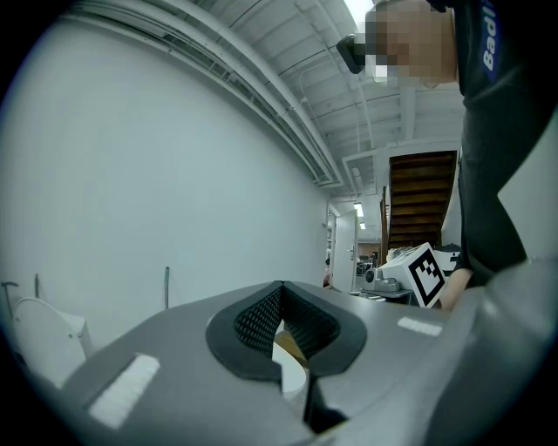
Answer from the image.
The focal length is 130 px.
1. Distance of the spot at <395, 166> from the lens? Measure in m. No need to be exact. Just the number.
1.75
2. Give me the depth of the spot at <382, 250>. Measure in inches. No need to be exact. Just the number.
109
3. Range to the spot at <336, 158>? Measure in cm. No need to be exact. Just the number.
214
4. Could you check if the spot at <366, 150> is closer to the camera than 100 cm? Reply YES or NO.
NO.
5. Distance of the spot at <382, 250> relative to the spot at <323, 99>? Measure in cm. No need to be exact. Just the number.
340
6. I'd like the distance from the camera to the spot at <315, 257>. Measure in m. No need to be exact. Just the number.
2.29
